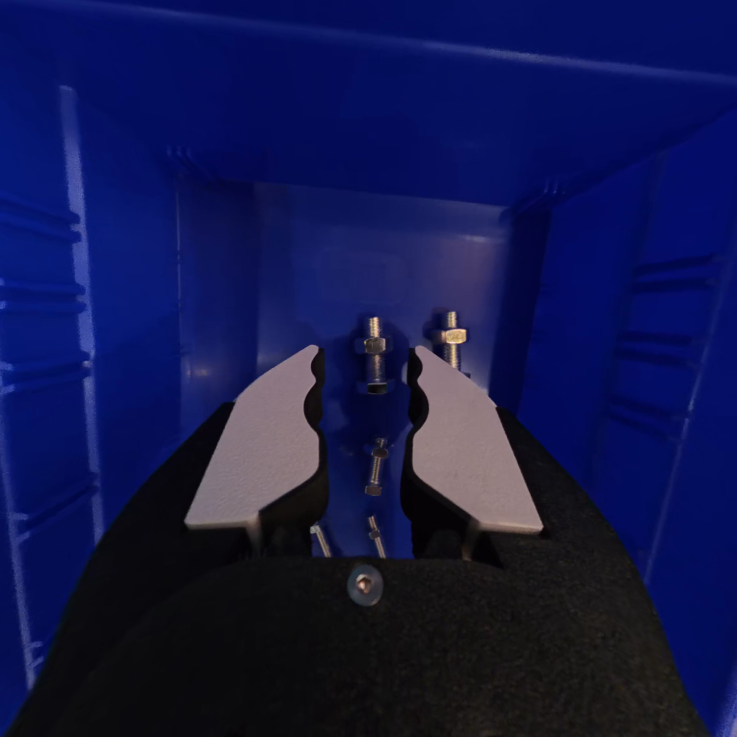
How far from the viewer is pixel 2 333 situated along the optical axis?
8.5 centimetres

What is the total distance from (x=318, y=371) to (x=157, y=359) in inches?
3.25

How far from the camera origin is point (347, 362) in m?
0.164

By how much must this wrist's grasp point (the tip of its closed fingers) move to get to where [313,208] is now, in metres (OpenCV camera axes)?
(-0.026, -0.070, 0.007)

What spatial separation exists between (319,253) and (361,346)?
51 millimetres

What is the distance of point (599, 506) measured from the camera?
11.9 cm

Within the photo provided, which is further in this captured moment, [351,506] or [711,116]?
[351,506]

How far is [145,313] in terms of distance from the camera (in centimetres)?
13.5

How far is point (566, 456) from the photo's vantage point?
5.37 inches

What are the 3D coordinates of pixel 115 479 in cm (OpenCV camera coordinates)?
(-10.4, 4.5, 12.7)

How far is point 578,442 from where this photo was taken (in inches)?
5.14

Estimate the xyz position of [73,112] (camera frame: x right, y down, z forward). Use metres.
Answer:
(-0.093, -0.081, 0.097)

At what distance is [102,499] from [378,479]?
117 mm

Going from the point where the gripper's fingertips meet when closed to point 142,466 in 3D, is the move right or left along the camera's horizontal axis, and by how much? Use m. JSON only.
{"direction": "left", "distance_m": 0.102}

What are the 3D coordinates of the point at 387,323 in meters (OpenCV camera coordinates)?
(0.010, -0.024, 0.161)

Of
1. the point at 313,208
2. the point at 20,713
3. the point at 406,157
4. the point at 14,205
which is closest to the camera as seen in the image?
the point at 20,713

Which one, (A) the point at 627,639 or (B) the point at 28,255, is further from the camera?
(B) the point at 28,255

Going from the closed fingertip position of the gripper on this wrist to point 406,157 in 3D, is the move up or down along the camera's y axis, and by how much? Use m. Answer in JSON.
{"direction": "up", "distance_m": 0.075}

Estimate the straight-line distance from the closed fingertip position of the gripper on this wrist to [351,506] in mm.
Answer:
93

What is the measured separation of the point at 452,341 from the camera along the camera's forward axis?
0.482 feet

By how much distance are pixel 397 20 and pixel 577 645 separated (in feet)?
0.398

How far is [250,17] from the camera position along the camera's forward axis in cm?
7.1

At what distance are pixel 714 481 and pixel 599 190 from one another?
11.2 centimetres

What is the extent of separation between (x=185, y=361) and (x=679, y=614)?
0.706 feet

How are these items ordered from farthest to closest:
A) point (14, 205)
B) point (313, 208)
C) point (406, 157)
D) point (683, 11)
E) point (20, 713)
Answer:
point (313, 208) → point (406, 157) → point (14, 205) → point (683, 11) → point (20, 713)

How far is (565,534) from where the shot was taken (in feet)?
0.200

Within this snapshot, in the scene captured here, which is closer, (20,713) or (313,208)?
(20,713)
